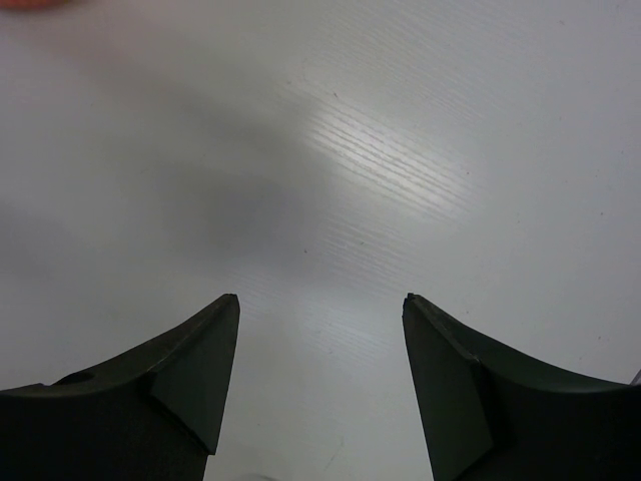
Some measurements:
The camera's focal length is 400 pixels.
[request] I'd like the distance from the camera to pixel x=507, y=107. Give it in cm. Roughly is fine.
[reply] 27 cm
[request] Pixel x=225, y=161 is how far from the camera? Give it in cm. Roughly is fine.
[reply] 26 cm
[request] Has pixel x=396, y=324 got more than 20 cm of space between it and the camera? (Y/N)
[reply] Y
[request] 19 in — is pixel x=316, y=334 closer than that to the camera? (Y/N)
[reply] Y
